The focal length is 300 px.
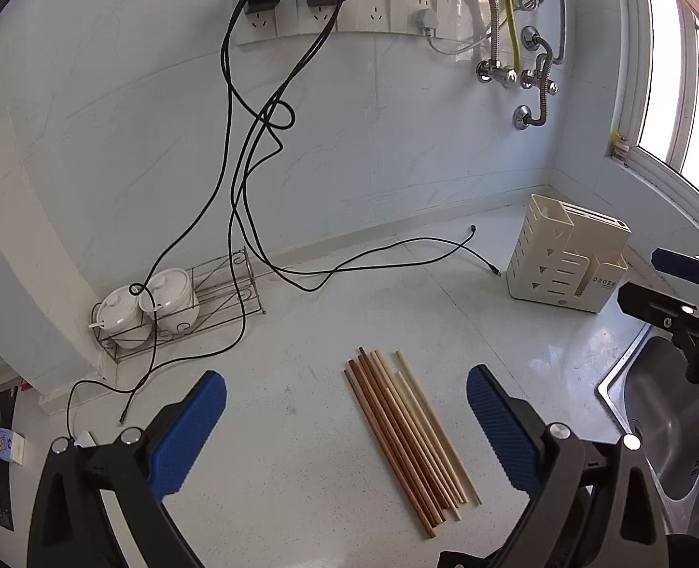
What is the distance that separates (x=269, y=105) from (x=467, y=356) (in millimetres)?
404

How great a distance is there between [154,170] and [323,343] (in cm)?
37.1

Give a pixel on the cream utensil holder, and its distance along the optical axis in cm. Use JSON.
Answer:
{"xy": [569, 262], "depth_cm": 37.7}

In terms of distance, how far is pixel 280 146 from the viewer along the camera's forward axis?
414 mm

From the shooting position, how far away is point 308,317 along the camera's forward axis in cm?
46.9

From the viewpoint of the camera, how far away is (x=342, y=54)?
0.34 metres

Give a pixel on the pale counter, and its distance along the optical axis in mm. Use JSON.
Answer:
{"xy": [304, 449], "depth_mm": 319}

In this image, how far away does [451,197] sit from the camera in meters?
0.62

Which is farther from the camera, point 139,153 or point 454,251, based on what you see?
point 454,251

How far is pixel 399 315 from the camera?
0.46 m

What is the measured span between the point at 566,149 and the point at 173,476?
98.0cm

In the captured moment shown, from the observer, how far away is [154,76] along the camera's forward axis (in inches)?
10.21

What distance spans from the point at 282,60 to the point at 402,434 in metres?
0.52

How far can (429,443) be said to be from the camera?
312mm

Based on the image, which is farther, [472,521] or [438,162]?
[438,162]

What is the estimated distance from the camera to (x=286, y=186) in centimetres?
46.4

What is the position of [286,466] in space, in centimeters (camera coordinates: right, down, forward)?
(-7.6, 21.9, 30.2)

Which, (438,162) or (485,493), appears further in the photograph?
(438,162)

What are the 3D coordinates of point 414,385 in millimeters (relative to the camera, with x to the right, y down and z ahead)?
(87, 134, 371)
